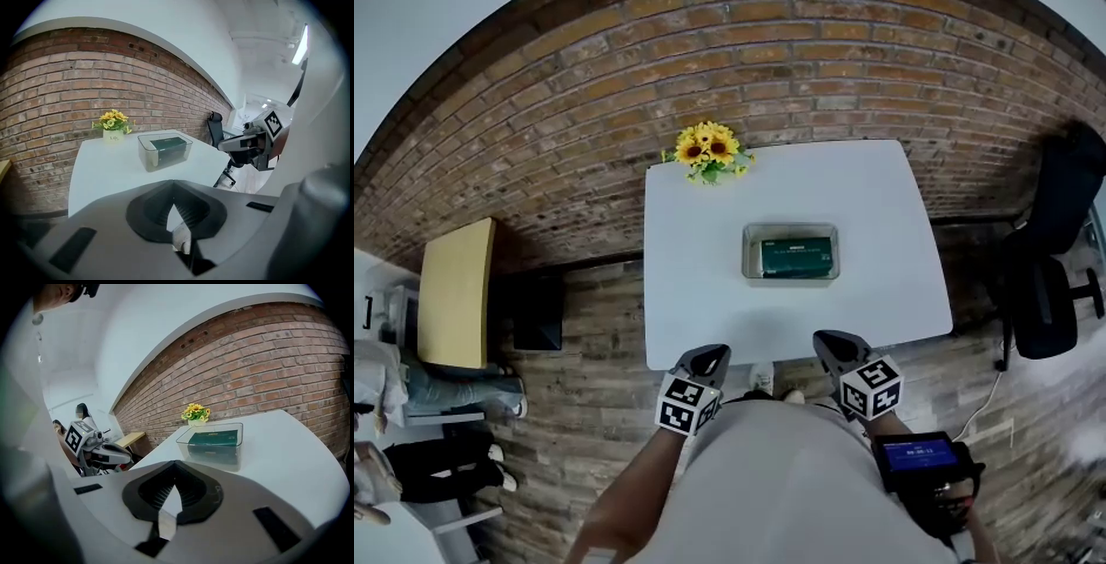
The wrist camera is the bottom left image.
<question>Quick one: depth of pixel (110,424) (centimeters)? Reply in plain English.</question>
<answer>The distance from the camera to pixel (110,424) is 201.2 cm.</answer>
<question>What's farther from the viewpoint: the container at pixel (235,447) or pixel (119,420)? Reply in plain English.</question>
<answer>Given the container at pixel (235,447) and pixel (119,420), the farther one from the lens is pixel (119,420).</answer>
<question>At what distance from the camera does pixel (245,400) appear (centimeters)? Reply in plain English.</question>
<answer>The distance from the camera to pixel (245,400) is 42.4 cm.</answer>
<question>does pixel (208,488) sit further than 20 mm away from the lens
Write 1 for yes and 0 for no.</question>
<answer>1</answer>
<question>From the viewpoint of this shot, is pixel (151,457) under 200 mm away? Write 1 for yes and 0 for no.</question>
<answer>0</answer>
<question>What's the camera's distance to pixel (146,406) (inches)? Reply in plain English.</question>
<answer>From where the picture was taken, pixel (146,406) is about 40.1 in away.</answer>
